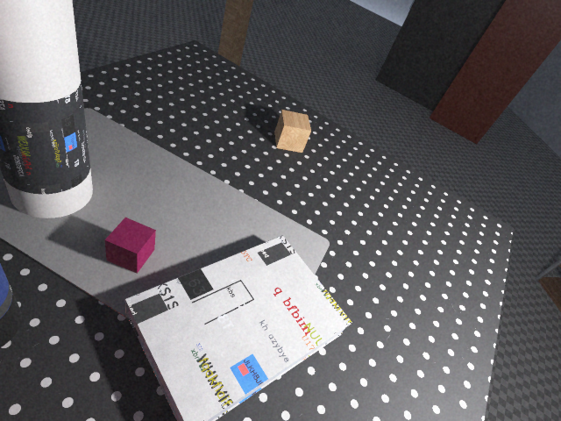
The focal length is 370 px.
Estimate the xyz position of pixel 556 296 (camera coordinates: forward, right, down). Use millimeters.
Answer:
(1747, 1300, 407)

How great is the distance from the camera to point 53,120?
0.351 m

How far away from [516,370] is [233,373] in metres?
1.502

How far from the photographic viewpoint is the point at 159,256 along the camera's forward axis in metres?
0.438

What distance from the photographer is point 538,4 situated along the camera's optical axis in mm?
2112

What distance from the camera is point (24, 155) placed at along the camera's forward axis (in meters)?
0.365

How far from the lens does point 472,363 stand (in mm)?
461

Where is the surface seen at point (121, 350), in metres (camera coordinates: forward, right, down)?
(0.359, -0.154, 0.135)

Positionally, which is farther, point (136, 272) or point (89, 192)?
point (89, 192)

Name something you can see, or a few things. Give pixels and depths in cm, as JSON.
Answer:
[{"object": "block", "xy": [292, 131], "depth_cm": 63.1}, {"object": "book", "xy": [233, 327], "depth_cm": 37.4}, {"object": "cube", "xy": [130, 245], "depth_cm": 39.4}]

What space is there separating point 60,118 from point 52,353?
0.719 feet

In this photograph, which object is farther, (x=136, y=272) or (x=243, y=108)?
(x=243, y=108)

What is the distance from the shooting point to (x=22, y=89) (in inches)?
12.48

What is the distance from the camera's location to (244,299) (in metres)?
0.398

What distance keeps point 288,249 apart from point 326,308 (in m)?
0.086

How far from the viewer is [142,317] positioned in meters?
0.355

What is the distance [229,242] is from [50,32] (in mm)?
285

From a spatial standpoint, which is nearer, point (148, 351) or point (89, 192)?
point (148, 351)
